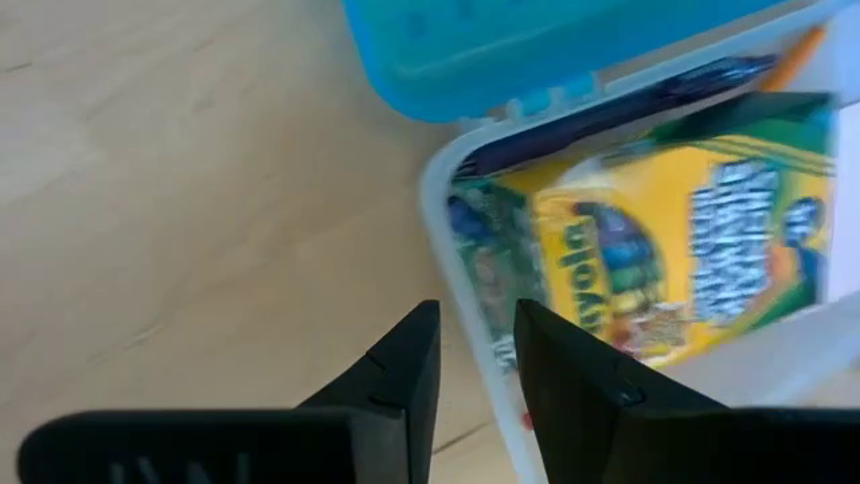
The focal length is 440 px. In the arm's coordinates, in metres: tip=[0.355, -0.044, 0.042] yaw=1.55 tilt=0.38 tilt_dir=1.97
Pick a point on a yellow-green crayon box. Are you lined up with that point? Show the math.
Yellow-green crayon box: at (671, 230)
Spot straight below the gripper: (420, 277)
Gap right in the image ~ 0.058 m
Gap up in the image ~ 0.021 m
Image right, in the arm's axes = (cos(yaw), sin(yaw)) = (cos(1.55), sin(1.55)) = (0.021, 1.000)
Image up, in the arm's axes = (-sin(yaw), cos(yaw)) = (-1.000, 0.021)
Move = gap right * image right + gap up * image up = 0.058 * (0.021, 1.000) + 0.021 * (-1.000, 0.021) = (-0.020, 0.058) m
Goal = tip + move = (0.355, -0.044) + (-0.020, 0.058) = (0.335, 0.014) m
Distance to move = sqrt((-0.020)**2 + 0.058**2) = 0.061 m
Lined up (within 0.02 m)? 0.061 >= 0.02, so no
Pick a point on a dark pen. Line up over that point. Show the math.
Dark pen: at (633, 100)
Spot straight below the gripper: (420, 277)
Gap right in the image ~ 0.070 m
Gap up in the image ~ 0.059 m
Image right, in the arm's axes = (cos(yaw), sin(yaw)) = (cos(1.55), sin(1.55)) = (0.021, 1.000)
Image up, in the arm's axes = (-sin(yaw), cos(yaw)) = (-1.000, 0.021)
Move = gap right * image right + gap up * image up = 0.070 * (0.021, 1.000) + 0.059 * (-1.000, 0.021) = (-0.058, 0.071) m
Goal = tip + move = (0.355, -0.044) + (-0.058, 0.071) = (0.297, 0.027) m
Distance to move = sqrt((-0.058)**2 + 0.071**2) = 0.092 m
Lined up to begin with (within 0.02 m)? 0.092 >= 0.02, so no
